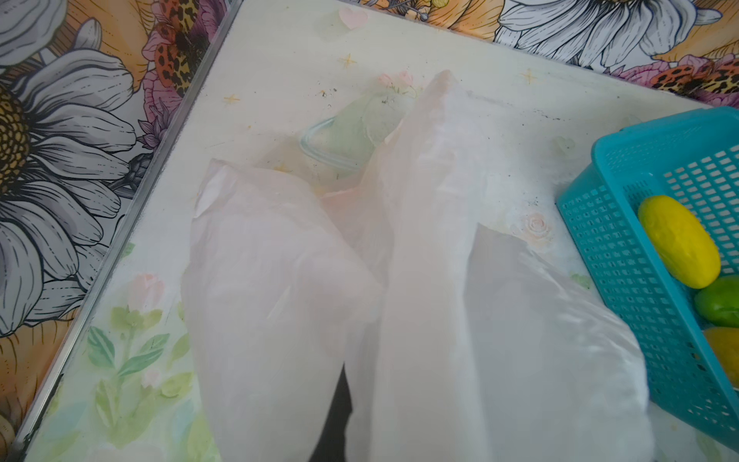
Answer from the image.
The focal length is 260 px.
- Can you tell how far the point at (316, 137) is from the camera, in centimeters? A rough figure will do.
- 39cm.
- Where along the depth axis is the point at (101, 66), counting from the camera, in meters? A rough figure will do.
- 0.30m.
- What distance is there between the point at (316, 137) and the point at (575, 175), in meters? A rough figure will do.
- 0.42m.
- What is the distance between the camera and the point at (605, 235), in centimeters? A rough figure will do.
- 32cm.
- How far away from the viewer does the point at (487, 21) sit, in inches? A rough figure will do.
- 19in.
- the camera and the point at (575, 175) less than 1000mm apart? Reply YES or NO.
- YES.
